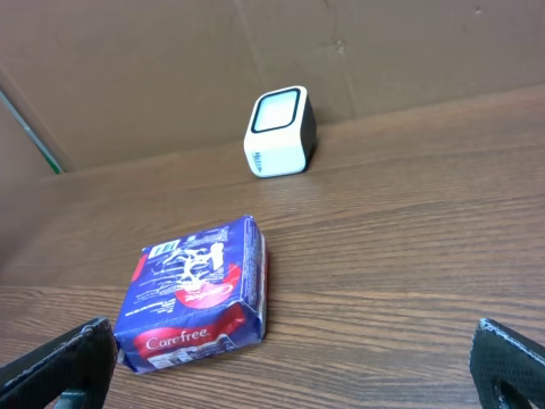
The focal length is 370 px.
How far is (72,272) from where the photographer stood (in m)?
0.534

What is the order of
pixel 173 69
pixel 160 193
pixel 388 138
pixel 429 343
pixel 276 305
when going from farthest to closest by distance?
pixel 173 69, pixel 160 193, pixel 388 138, pixel 276 305, pixel 429 343

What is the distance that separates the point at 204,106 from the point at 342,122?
279mm

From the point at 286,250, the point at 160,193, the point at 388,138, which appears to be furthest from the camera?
the point at 160,193

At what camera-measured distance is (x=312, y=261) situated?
14.58 inches

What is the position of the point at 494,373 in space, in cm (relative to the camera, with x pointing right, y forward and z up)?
(5.1, 8.1, -3.9)

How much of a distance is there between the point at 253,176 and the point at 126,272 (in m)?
0.225

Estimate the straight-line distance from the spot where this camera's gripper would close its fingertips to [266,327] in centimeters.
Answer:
24.0

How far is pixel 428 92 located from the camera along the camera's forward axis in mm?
561

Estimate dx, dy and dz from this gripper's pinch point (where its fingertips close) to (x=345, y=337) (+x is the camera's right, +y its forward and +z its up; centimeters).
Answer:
(5.3, 19.0, -7.0)

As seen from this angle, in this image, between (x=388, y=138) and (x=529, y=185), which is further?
(x=388, y=138)

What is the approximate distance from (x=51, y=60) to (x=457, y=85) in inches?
31.95

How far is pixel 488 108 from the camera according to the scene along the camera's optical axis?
1.620ft

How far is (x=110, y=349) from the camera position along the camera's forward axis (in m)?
0.097

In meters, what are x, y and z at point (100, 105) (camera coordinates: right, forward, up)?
(-0.384, 0.839, 0.222)

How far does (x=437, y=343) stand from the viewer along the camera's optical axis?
9.98 inches

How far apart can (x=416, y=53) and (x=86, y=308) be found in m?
0.564

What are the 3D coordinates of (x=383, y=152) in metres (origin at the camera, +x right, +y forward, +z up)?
(0.152, 0.498, 0.071)

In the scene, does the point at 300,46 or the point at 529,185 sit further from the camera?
the point at 300,46

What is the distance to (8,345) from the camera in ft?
1.445

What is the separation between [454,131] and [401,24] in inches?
7.00

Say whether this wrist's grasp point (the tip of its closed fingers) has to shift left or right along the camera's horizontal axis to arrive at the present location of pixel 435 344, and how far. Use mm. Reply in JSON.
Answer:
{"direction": "right", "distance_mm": 111}

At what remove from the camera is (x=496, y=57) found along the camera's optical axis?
50.0 cm

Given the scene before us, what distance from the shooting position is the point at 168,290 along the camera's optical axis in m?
0.318

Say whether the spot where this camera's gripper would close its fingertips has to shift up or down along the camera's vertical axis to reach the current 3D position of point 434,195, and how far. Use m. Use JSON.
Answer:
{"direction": "up", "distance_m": 0.044}

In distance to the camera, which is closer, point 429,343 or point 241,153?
point 429,343

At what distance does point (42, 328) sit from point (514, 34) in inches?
27.84
